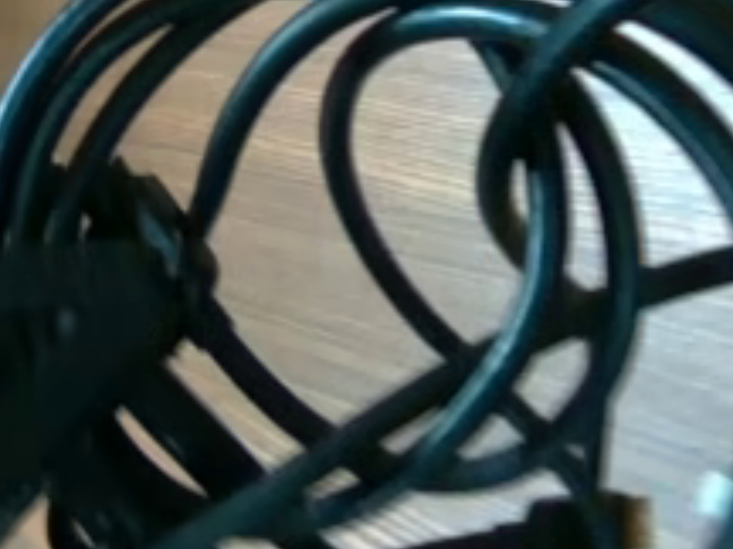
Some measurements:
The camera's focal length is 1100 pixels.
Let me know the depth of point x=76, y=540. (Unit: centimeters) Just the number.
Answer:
16.6
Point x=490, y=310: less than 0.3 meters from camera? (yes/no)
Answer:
no
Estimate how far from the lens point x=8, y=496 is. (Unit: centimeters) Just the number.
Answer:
15.4
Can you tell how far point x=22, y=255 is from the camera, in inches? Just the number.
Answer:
6.2
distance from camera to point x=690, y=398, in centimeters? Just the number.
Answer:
35.6
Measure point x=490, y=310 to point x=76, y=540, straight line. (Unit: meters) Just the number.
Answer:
0.267
